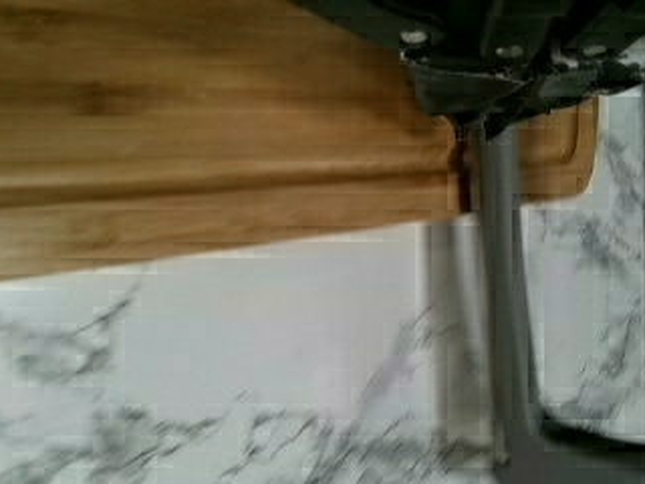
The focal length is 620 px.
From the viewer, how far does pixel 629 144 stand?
32.4 centimetres

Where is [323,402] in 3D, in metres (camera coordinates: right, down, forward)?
(0.000, 0.053, 0.206)

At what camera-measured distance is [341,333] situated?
0.688ft

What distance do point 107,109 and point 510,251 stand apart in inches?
5.13

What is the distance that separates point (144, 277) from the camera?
170mm

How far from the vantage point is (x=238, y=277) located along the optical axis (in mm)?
186

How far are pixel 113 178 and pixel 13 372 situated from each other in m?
0.05

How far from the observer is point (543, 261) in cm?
27.9

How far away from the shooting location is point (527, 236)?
0.27m

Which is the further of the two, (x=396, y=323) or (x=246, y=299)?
(x=396, y=323)

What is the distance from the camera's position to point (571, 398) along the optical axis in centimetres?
29.5

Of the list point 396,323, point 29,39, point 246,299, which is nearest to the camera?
point 29,39

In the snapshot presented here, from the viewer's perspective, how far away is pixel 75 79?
143 millimetres

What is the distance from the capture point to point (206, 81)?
0.526 feet

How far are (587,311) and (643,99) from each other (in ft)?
0.41

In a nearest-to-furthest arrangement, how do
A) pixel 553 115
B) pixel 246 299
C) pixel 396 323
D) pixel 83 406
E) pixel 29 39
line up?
pixel 29 39
pixel 83 406
pixel 246 299
pixel 396 323
pixel 553 115

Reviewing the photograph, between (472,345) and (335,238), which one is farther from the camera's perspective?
(472,345)

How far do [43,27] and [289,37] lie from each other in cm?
6.3

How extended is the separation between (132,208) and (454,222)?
5.22 inches

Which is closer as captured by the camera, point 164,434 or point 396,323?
point 164,434

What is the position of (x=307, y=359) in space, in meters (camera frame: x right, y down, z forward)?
(-0.005, 0.038, 0.202)

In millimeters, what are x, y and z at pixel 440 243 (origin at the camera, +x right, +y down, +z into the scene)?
(45, 0, 237)

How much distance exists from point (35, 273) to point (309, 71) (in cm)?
8.9
